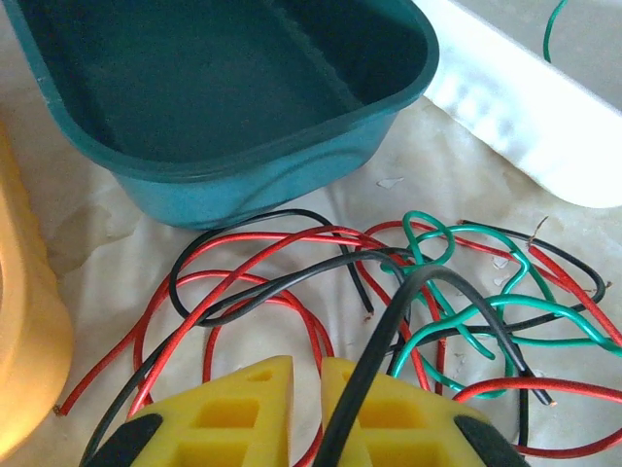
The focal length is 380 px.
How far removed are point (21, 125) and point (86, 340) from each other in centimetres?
12.6

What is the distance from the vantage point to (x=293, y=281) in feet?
0.517

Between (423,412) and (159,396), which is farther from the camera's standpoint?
(159,396)

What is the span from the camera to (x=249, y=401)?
0.232 ft

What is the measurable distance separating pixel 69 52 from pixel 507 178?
26.9 centimetres

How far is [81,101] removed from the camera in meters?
0.201

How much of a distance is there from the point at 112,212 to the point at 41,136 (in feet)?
0.208

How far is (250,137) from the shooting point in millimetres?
213

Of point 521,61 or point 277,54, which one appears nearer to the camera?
point 521,61

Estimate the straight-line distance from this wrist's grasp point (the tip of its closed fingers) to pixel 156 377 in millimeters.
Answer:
76

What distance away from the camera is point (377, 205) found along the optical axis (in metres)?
0.206

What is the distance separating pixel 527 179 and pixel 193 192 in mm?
195

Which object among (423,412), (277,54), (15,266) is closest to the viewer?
(423,412)

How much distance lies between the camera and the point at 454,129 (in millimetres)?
238

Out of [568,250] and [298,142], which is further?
[568,250]

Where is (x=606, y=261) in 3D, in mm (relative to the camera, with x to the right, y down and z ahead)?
(165, 13, 207)

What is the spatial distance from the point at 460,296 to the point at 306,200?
0.091 metres

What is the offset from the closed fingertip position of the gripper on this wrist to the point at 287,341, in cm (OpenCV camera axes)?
(-0.8, 1.2, 7.4)

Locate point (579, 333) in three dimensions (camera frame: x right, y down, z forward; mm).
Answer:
(135, 47, 186)

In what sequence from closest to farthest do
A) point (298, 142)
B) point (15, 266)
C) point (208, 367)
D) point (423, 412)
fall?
point (423, 412)
point (15, 266)
point (298, 142)
point (208, 367)

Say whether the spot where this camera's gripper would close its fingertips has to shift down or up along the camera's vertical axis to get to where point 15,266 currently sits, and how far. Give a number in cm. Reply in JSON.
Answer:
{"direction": "up", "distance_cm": 2.6}

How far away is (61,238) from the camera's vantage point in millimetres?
177

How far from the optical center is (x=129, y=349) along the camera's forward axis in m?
0.159

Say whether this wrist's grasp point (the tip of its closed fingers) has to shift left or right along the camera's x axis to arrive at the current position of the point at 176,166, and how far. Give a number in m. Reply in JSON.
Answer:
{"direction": "left", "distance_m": 0.043}

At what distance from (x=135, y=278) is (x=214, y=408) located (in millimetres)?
119

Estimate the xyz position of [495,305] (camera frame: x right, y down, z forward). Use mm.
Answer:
(79, 28, 158)

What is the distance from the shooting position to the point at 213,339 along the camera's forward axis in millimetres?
163
